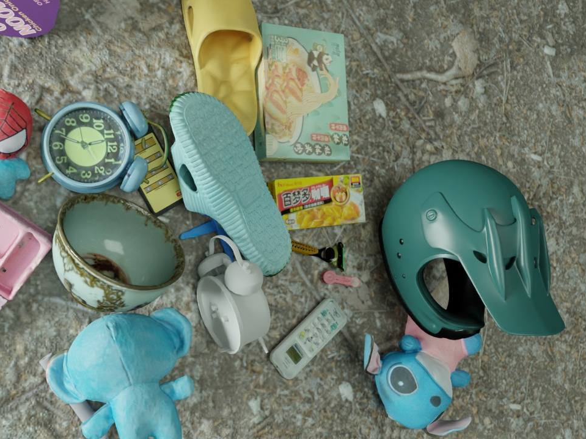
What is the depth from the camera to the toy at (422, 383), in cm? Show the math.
Edge pixels: (408, 315), (409, 428)
Physical size across the line of sight: about 17.2 cm
Size in pixels = sqrt((409 - 408)^2 + (428 - 315)^2) = 113 px
Focal length: about 560 px
Depth = focal length * physical size / size in pixels = 560 * 17.2 / 113 = 85.2 cm
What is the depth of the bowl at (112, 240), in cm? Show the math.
Edge pixels: (52, 253), (184, 253)
Physical size across the line of sight: about 15.8 cm
Size in pixels = 184 - 52 = 132 px
Depth = focal length * physical size / size in pixels = 560 * 15.8 / 132 = 67.0 cm
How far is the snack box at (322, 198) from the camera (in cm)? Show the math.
Edge pixels: (271, 195), (363, 187)
Physical size across the line of sight: about 13.7 cm
Size in pixels = sqrt((363 - 271)^2 + (195 - 187)^2) = 92 px
Depth = focal length * physical size / size in pixels = 560 * 13.7 / 92 = 83.4 cm
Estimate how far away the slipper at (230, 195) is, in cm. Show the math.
Edge pixels: (189, 91), (266, 276)
Physical size across the line of sight: about 26.9 cm
Size in pixels = sqrt((266 - 189)^2 + (276 - 91)^2) = 200 px
Depth = focal length * physical size / size in pixels = 560 * 26.9 / 200 = 75.3 cm
